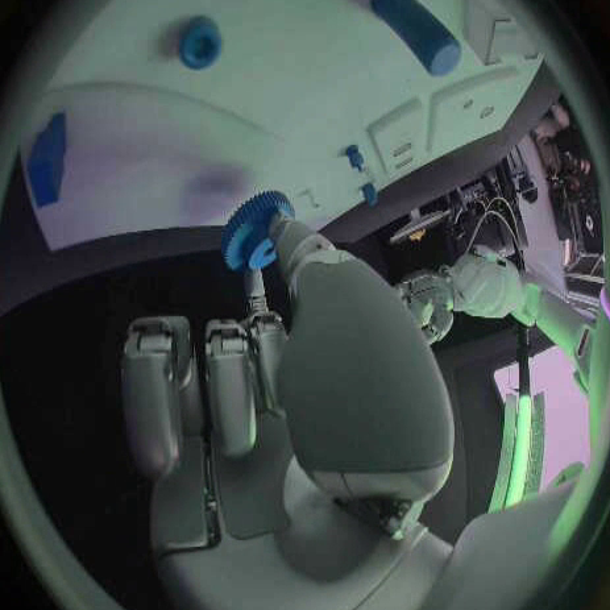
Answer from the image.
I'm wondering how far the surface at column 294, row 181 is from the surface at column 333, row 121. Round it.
around 7 cm
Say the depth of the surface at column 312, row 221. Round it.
around 30 cm
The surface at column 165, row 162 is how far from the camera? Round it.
around 8 cm
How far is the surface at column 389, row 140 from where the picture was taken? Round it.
around 13 cm
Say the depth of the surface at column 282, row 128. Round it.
around 10 cm
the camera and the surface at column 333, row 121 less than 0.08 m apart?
no
